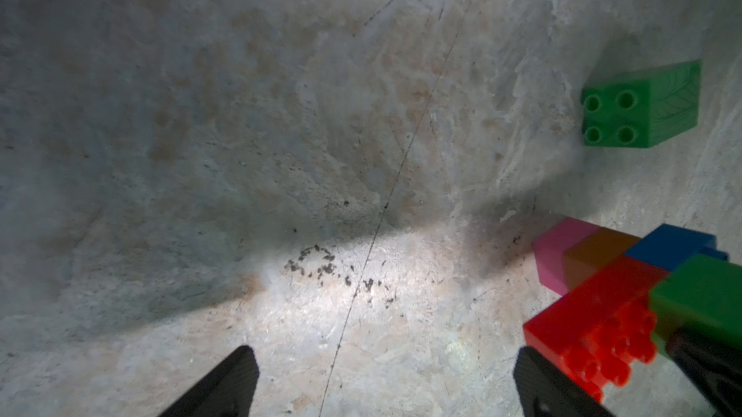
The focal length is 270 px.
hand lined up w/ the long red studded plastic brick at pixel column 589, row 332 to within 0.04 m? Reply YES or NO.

NO.

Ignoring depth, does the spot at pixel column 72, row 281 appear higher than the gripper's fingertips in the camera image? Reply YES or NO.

YES.

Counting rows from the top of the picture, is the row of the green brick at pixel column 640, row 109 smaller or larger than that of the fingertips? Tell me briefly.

The row number is smaller for the green brick at pixel column 640, row 109.

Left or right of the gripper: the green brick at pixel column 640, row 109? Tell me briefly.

Looks like right.

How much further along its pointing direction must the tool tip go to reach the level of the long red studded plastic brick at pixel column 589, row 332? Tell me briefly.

0.011 m more.

